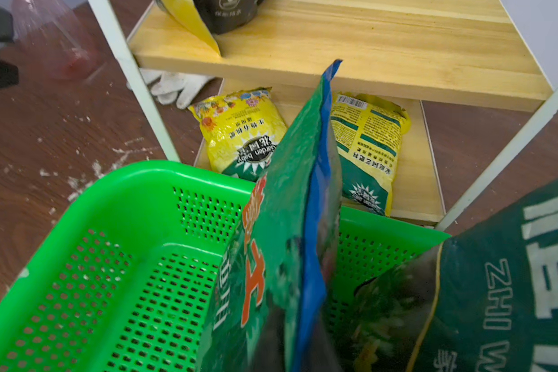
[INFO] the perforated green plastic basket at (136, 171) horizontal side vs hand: left
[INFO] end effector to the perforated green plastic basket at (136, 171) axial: 17 cm
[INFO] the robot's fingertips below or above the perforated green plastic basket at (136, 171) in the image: below
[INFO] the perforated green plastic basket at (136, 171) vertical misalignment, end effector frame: down by 5 cm
